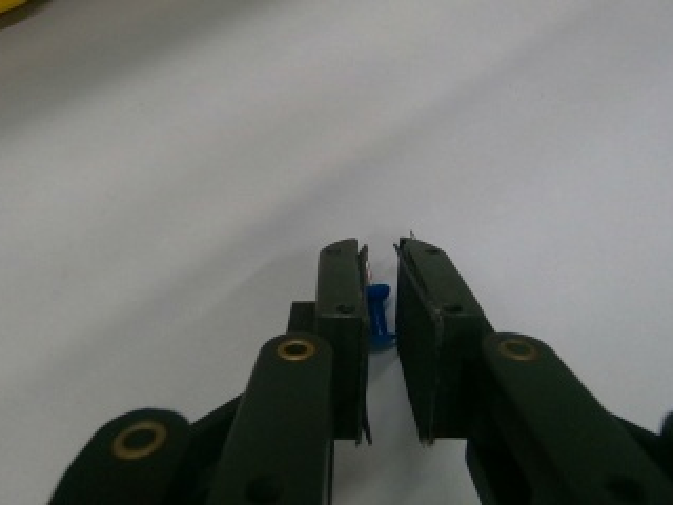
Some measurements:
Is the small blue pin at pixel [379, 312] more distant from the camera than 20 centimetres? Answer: no
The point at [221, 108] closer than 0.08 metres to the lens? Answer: no
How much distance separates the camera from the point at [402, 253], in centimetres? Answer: 9.3 centimetres
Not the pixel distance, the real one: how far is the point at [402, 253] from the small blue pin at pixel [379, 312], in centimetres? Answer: 1.3 centimetres
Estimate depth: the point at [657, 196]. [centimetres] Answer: 12.7 centimetres
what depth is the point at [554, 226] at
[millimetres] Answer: 123 millimetres
